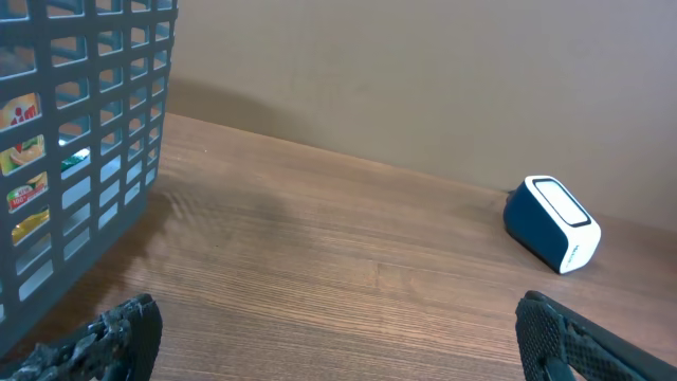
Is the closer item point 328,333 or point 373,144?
point 328,333

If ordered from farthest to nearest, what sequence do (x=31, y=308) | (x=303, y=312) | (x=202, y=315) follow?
1. (x=303, y=312)
2. (x=202, y=315)
3. (x=31, y=308)

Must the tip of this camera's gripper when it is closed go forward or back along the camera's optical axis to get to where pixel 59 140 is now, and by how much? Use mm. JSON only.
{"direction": "forward", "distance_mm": 99}

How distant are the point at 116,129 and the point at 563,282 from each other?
0.524 metres

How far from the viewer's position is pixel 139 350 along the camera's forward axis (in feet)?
0.273

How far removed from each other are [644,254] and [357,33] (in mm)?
609

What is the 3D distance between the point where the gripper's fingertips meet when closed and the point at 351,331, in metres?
0.222

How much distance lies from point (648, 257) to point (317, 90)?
62.7 centimetres

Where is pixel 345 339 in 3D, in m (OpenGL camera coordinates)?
(0.005, -0.126, -0.291)

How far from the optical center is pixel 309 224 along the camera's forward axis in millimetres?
417

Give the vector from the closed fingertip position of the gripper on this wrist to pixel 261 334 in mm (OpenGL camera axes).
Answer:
(-61, -82, -180)

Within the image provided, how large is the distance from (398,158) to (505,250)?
0.807ft

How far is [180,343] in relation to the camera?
25.1cm

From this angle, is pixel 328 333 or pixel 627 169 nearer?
pixel 328 333

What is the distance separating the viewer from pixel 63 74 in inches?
6.74

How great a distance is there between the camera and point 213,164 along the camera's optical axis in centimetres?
48.1

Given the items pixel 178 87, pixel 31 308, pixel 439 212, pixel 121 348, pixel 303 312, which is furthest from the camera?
pixel 178 87

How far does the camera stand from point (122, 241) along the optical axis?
1.051 feet

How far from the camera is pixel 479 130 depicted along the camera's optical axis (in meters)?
0.605

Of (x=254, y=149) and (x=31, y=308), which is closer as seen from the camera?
(x=31, y=308)

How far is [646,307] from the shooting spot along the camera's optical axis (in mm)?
446

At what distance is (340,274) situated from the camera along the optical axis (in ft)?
1.168

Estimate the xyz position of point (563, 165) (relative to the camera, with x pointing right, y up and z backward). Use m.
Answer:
(0.418, 0.047, -0.634)

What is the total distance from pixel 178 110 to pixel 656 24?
2.539ft

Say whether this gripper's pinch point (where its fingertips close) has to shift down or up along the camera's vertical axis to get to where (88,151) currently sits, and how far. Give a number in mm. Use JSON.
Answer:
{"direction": "up", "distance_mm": 59}

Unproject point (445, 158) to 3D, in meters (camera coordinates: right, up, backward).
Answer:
(0.197, 0.061, -0.634)

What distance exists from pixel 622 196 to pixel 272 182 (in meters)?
0.673
